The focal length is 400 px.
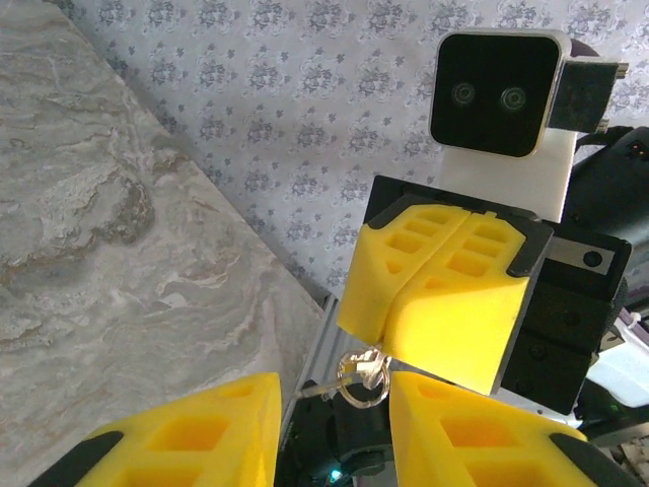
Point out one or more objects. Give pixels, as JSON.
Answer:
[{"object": "key", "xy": [365, 374]}]

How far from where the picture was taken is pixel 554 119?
0.453 feet

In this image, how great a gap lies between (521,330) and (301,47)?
22.13 inches

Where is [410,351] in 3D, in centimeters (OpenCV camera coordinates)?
(1.9, 2.6, 9.5)

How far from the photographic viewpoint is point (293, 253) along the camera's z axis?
2.463ft

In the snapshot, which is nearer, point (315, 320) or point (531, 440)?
point (531, 440)

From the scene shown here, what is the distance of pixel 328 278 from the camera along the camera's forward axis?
29.89 inches

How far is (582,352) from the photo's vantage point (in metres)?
0.144

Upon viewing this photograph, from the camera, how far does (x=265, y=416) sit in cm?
7.5

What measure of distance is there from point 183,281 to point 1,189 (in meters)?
0.203

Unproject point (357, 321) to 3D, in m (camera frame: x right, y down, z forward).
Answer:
(0.008, 0.021, 0.107)

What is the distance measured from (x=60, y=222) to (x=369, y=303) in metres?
0.424

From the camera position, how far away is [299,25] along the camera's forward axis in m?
0.583

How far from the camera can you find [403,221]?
0.420 ft

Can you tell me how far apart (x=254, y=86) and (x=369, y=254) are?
1.963 feet

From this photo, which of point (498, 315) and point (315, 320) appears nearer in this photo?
point (498, 315)

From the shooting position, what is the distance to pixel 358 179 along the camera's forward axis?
665mm

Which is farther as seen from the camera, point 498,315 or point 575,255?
point 575,255
